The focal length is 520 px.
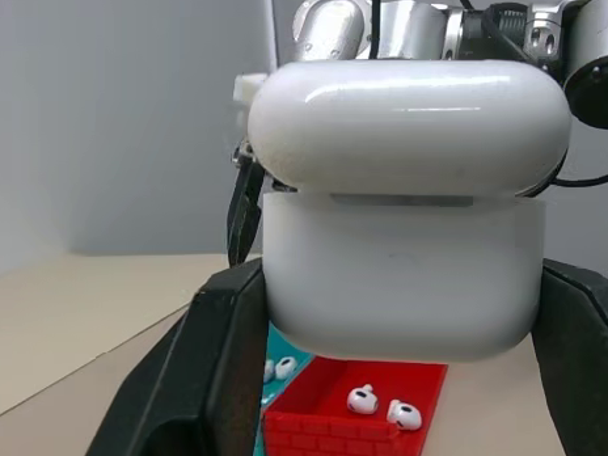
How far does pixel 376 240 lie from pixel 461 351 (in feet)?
0.079

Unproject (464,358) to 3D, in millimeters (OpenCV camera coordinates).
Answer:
(28, 23, 87)

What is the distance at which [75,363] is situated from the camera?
442 millimetres

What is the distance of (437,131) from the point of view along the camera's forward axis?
7.3cm

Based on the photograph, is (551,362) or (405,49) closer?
(551,362)

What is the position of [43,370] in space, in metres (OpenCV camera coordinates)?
(-0.213, 0.118, 0.435)

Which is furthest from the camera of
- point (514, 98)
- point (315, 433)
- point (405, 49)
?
point (405, 49)

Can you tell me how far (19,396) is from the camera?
39.2cm

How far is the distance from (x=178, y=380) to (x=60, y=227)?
2.947 ft

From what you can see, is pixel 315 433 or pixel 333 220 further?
pixel 315 433

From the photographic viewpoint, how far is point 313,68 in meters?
0.079

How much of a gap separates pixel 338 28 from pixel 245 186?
13.5 centimetres

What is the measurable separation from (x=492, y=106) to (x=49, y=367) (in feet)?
1.505

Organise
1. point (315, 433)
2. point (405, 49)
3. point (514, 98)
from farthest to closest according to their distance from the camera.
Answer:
1. point (405, 49)
2. point (315, 433)
3. point (514, 98)

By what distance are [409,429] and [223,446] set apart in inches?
8.93

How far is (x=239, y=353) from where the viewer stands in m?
0.075

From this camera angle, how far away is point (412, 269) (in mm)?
86

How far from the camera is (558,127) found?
0.238 ft

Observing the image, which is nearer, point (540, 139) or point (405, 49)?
point (540, 139)

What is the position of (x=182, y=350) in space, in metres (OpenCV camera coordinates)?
(-0.016, 0.016, 0.068)

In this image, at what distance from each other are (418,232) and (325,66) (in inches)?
1.21

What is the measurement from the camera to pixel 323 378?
1.066 feet

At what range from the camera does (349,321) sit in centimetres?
8.8
